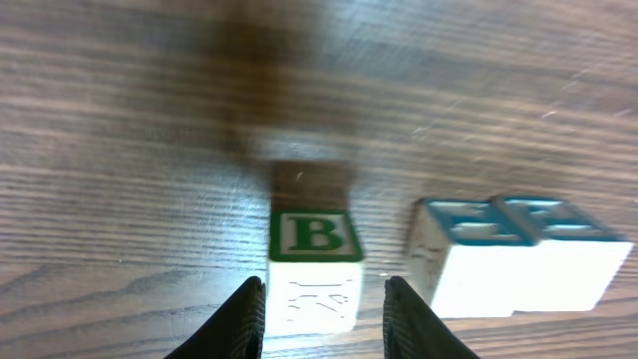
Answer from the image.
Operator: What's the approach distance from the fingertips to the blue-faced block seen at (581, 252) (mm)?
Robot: 12 mm in the pointing direction.
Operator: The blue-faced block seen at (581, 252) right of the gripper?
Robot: yes
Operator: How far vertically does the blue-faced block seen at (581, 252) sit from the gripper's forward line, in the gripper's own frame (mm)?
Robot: Moving 6 mm up aligns it.
